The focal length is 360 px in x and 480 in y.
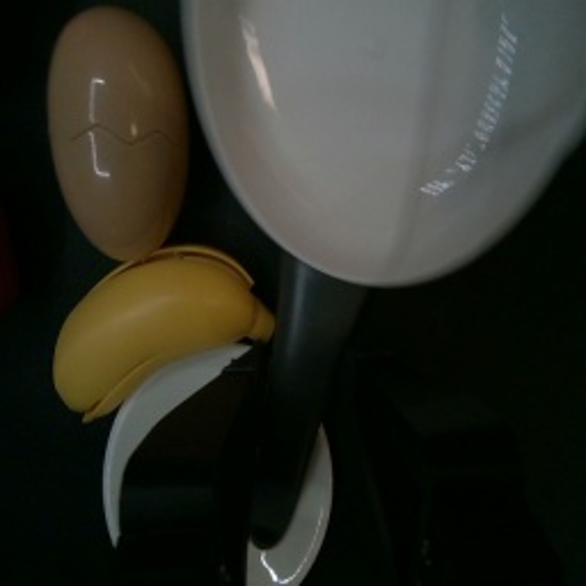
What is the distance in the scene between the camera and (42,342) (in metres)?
0.161

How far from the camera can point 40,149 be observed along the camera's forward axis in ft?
0.460

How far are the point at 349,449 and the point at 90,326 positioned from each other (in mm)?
113

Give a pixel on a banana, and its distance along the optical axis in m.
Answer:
[143,321], 0.130 m

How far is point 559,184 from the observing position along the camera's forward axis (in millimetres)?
131

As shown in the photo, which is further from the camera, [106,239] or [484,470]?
[106,239]

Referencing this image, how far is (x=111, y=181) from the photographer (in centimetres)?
11.5

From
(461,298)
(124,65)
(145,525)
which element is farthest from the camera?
(461,298)

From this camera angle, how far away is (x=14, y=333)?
0.161 meters

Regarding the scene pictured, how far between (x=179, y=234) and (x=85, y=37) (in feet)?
0.187

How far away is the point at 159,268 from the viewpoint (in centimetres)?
13.3

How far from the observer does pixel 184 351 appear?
13.7cm

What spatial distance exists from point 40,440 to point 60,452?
0.011m

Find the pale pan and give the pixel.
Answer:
(390, 115)

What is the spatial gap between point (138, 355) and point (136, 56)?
0.076m

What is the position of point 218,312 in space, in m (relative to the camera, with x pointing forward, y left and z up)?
(0.135, 0.028, -0.005)

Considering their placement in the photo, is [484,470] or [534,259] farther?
[534,259]

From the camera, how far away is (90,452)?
0.574 ft

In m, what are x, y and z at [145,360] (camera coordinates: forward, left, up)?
(0.135, 0.056, -0.018)
